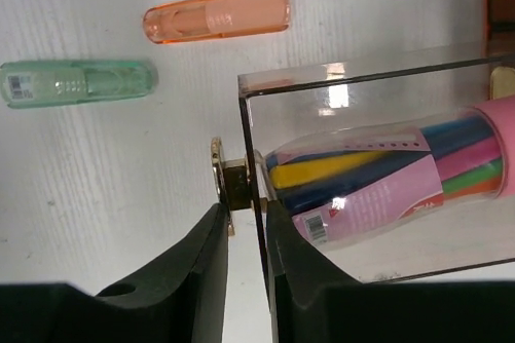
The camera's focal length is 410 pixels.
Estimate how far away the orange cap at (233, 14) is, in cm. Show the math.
Real size ≈ 8.5 cm
Edges: (145, 31), (288, 5)
Size in pixels = √((288 − 145)² + (31 − 5)²) = 145 px
Depth = focal length × real size ÷ size in pixels = 410 × 8.5 ÷ 145 = 24.0 cm
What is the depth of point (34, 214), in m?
0.269
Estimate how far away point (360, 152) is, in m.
0.163
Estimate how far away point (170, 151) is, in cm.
26.6
